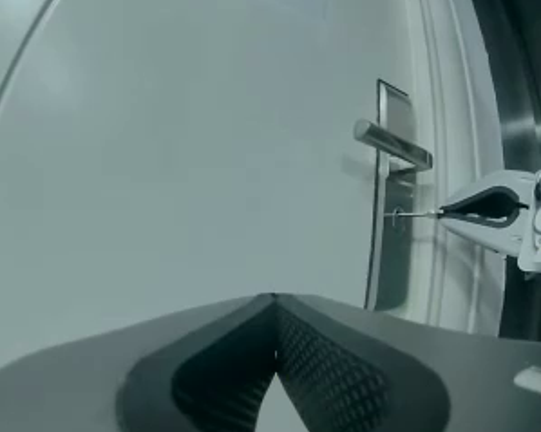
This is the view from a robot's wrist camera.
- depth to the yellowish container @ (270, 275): yellowish container not found
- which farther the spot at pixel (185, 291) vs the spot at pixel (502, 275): the spot at pixel (502, 275)
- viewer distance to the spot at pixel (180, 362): 6.8 centimetres
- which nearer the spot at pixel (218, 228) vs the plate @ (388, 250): the spot at pixel (218, 228)
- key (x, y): (408, 214)
